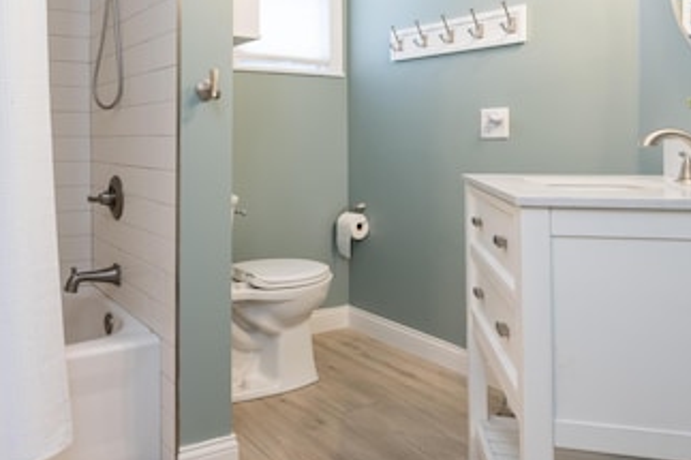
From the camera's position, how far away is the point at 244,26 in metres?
1.55

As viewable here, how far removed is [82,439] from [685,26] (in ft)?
6.57

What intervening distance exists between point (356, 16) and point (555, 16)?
95cm

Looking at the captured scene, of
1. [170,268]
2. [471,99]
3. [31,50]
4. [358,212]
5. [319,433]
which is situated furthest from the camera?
[358,212]

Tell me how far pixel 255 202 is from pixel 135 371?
1110mm

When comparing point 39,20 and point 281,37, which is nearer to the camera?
point 39,20

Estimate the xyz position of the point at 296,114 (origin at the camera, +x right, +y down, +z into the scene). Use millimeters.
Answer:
(-251, -565, 2536)

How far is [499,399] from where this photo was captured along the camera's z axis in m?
2.15

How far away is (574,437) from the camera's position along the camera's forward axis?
1.14 meters

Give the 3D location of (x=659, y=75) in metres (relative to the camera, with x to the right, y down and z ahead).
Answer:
(0.90, -0.48, 1.80)

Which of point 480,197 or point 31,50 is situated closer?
point 31,50

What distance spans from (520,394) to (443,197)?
1.34m

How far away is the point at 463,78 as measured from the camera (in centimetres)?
227

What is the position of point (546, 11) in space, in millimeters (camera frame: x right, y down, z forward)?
(696, -802, 2037)

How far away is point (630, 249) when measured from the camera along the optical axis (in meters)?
1.09

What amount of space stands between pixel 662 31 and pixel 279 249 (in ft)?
5.28

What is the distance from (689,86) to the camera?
1.68 meters

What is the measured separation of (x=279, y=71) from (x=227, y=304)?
4.28ft

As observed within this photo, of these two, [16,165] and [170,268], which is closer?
[16,165]

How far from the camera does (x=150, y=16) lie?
1434 mm

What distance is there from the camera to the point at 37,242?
103 centimetres

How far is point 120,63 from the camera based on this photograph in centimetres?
159

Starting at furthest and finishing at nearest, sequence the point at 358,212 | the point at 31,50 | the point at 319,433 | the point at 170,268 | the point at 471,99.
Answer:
the point at 358,212, the point at 471,99, the point at 319,433, the point at 170,268, the point at 31,50
